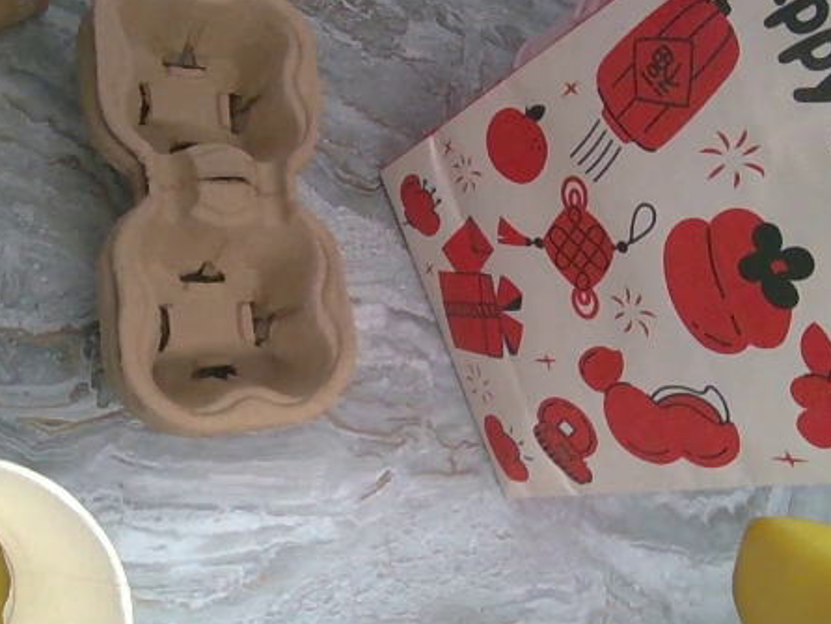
Say which of the spare carrier at pixel (217, 205) and the lidless cup at pixel (56, 559) is closer to the gripper's fingertips.
a. the lidless cup
b. the spare carrier
a. the lidless cup
